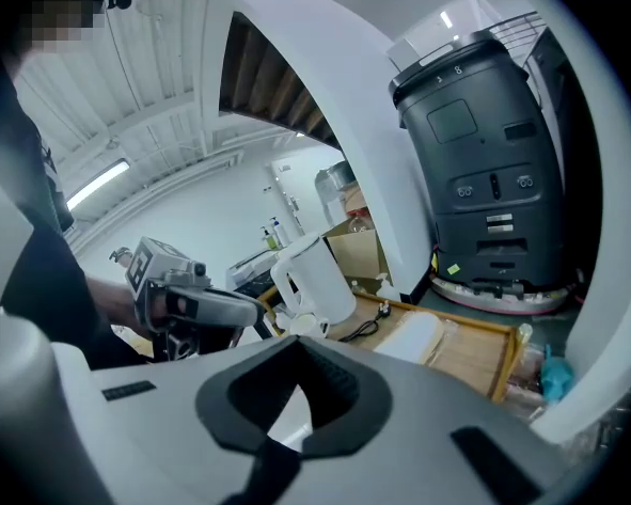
Prompt: In the actual world, the point at (341, 168) is how far from the point at (240, 130)? Measure in feet. Format: JSON
Response: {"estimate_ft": 6.3}

Prompt: Check whether the distance from the camera to the point at (341, 168) is below 12 feet. Format: JSON
Response: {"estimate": true}

Prompt: The point at (261, 160) farther than the point at (171, 186) by? Measure in feet. Format: JSON
Response: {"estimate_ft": 3.2}

Prompt: I'd like the distance from the camera to the point at (191, 252). Measure in feet. Format: JSON
Response: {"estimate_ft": 8.2}

Prompt: I want to know how far the point at (240, 130) is from the camera. Measure in feet. Format: JSON
Response: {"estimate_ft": 7.3}

